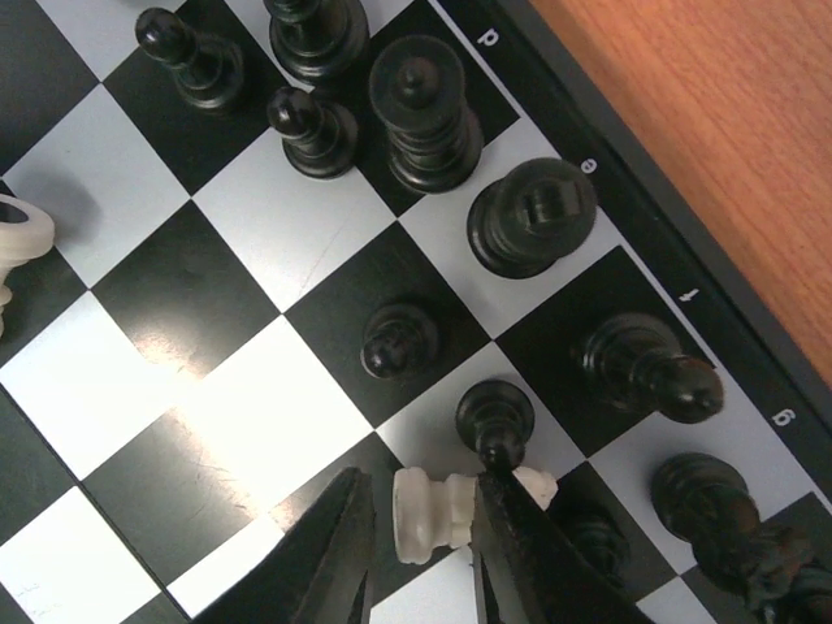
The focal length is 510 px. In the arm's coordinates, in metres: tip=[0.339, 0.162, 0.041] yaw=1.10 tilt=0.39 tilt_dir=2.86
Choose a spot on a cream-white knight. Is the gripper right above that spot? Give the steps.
Cream-white knight: at (27, 228)
Going straight down, the gripper lands at: (423, 484)
Gap right in the picture ≈ -0.080 m
Gap up in the picture ≈ 0.049 m
Picture right, in the arm's axes = (cos(yaw), sin(yaw)) = (cos(1.10), sin(1.10)) = (0.454, 0.891)
Picture up, in the arm's axes = (-sin(yaw), cos(yaw)) = (-0.891, 0.454)
Move = gap right · picture right + gap up · picture up = -0.080 · (0.454, 0.891) + 0.049 · (-0.891, 0.454) = (-0.080, -0.049) m
New position = tip + move = (0.339, 0.162) + (-0.080, -0.049) = (0.259, 0.113) m
Length of the move = √((-0.080)² + (-0.049)²) = 0.094 m
Lined up (within 0.02 m)? 0.094 ≥ 0.02, so no
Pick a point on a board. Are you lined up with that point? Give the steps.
Board: at (189, 395)
Going straight down, the gripper lands at: (423, 484)
Gap right in the picture ≈ -0.053 m
Gap up in the picture ≈ 0.013 m
Picture right, in the arm's axes = (cos(yaw), sin(yaw)) = (cos(1.10), sin(1.10)) = (0.454, 0.891)
Picture up, in the arm's axes = (-sin(yaw), cos(yaw)) = (-0.891, 0.454)
Move = gap right · picture right + gap up · picture up = -0.053 · (0.454, 0.891) + 0.013 · (-0.891, 0.454) = (-0.036, -0.041) m
New position = tip + move = (0.339, 0.162) + (-0.036, -0.041) = (0.303, 0.121) m
Length of the move = √((-0.036)² + (-0.041)²) = 0.055 m
Lined up (within 0.02 m)? 0.055 ≥ 0.02, so no
